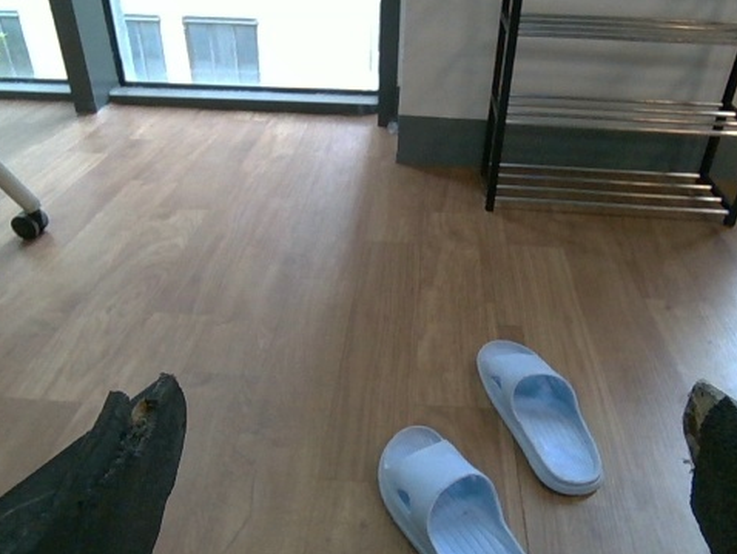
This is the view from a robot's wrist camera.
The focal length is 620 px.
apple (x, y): Not in the image
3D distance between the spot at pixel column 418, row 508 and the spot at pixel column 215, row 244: 27.0 inches
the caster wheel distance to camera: 45.8 inches
